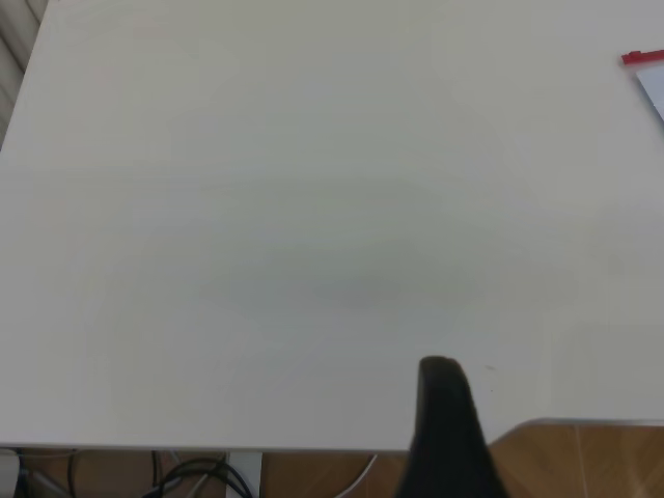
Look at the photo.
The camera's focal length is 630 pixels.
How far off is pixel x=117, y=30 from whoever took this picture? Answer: Around 624 millimeters
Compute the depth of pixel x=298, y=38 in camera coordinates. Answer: Around 618 millimeters
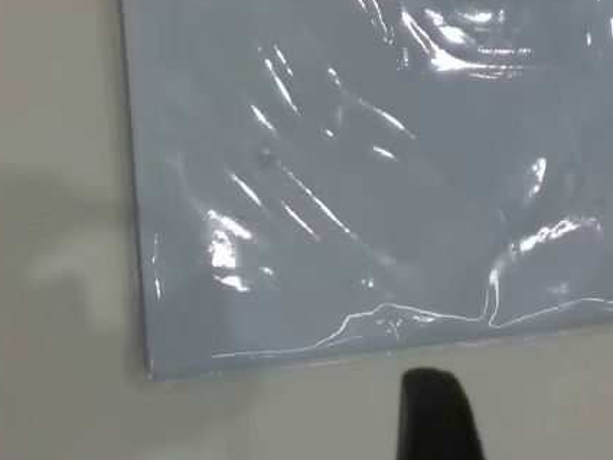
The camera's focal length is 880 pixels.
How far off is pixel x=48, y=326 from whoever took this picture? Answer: Around 328 millimeters
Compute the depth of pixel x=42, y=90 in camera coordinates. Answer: Around 330 millimeters
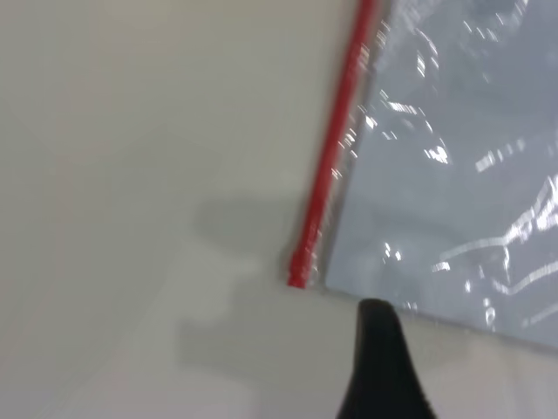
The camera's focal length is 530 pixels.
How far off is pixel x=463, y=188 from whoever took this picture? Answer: Around 291 millimeters
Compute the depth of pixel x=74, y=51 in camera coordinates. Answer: Around 295 millimeters
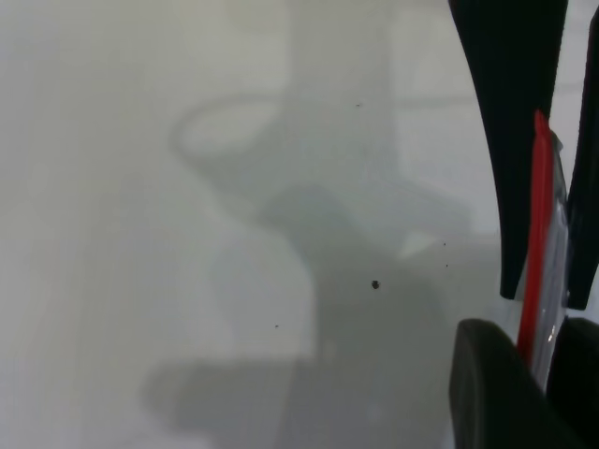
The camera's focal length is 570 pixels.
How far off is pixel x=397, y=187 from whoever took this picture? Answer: Around 333 millimeters
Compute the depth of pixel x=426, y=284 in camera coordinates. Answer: Around 319 millimeters
